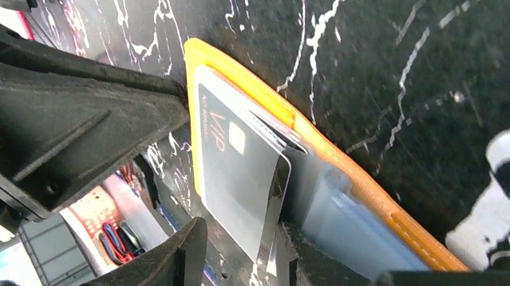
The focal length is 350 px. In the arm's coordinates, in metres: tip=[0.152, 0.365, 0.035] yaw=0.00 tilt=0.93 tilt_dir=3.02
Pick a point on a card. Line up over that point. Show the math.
Card: at (237, 180)
Where the gripper would land: (253, 215)
Error right in the picture ~ -0.010 m
Error up in the picture ~ 0.013 m
Picture right, in the arm's axes = (cos(yaw), sin(yaw)) = (cos(0.00), sin(0.00)) = (1.000, 0.000)
Picture up, in the arm's axes = (-sin(yaw), cos(yaw)) = (0.000, 1.000)
Move = error right * picture right + error up * picture up = -0.010 * (1.000, 0.000) + 0.013 * (0.000, 1.000) = (-0.010, 0.013) m
Goal = tip + move = (0.152, 0.365) + (-0.010, 0.013) = (0.142, 0.378) m
Distance to move = sqrt((-0.010)**2 + 0.013**2) = 0.016 m
Lined up already (within 0.02 m)? 0.016 < 0.02, so yes
